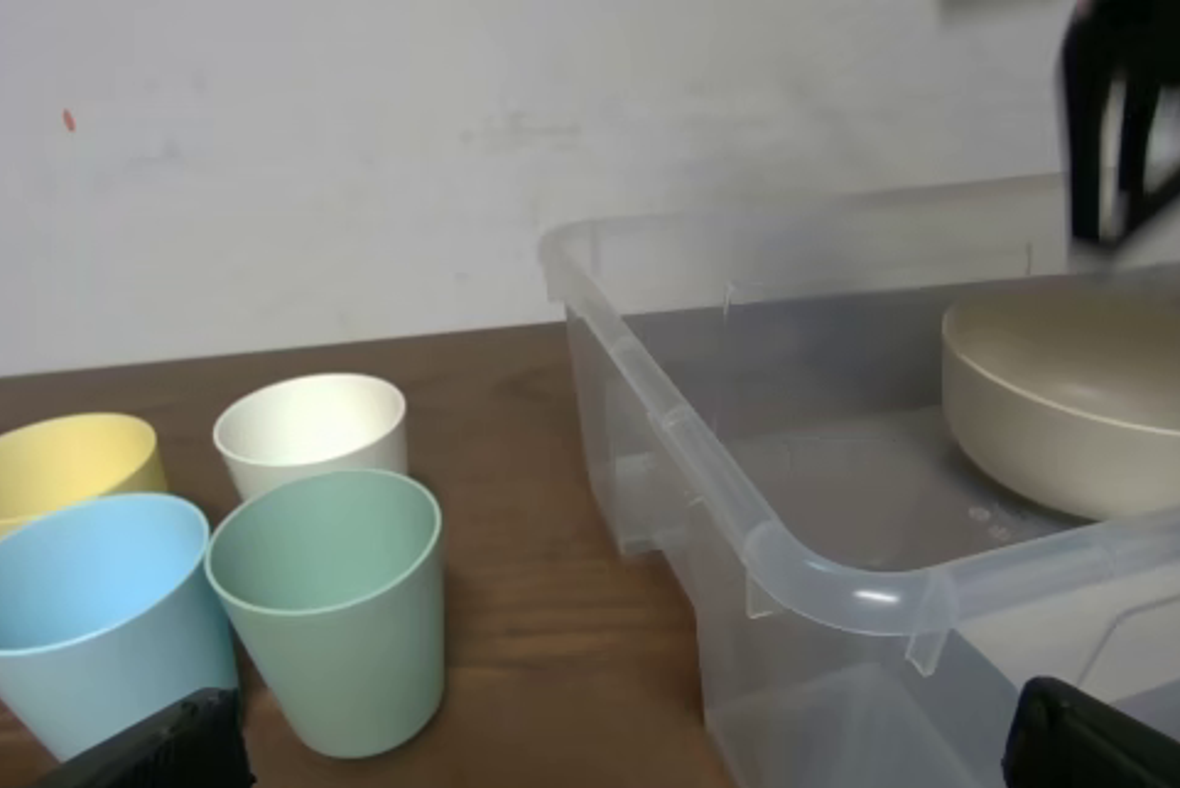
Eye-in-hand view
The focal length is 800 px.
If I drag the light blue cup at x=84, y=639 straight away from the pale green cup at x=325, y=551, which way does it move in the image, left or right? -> left
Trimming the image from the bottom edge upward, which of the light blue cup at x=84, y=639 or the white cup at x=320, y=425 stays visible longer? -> the white cup
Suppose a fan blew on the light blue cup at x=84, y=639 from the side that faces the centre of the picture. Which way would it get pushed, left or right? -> left
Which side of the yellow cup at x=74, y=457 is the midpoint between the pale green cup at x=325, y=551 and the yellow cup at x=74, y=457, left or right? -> right
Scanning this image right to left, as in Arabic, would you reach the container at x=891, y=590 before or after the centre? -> before
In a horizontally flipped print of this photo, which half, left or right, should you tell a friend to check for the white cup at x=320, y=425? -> right
